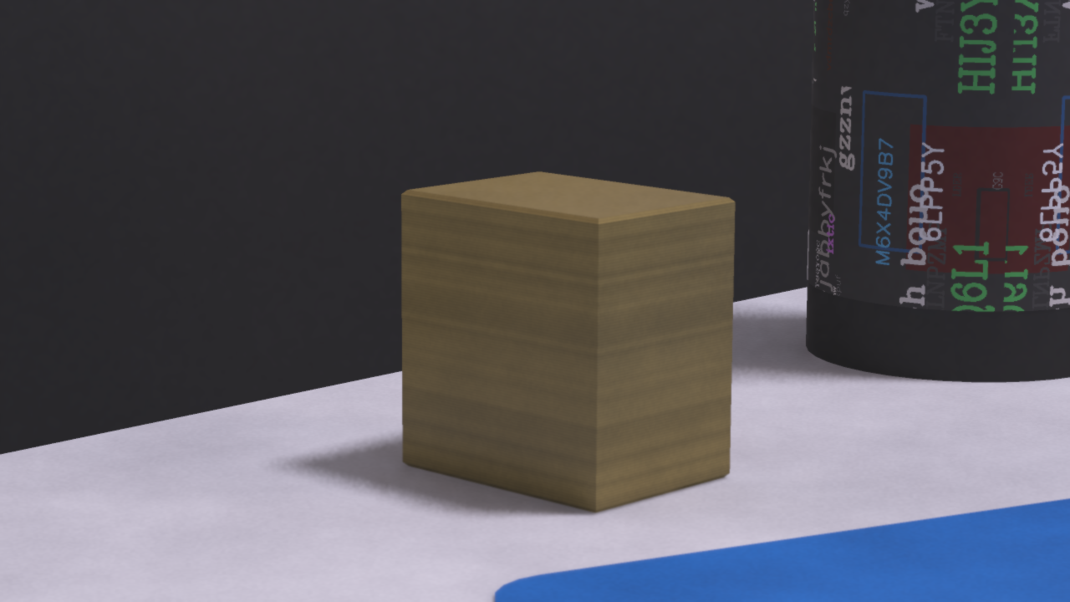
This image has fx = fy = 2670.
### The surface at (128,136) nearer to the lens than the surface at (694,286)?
No

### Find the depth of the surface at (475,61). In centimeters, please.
80.9 cm

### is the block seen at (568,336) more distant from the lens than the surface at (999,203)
No

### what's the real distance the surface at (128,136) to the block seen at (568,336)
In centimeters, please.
29.5 cm

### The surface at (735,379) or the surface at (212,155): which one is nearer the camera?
The surface at (735,379)

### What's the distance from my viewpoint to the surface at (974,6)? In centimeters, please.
54.0 cm

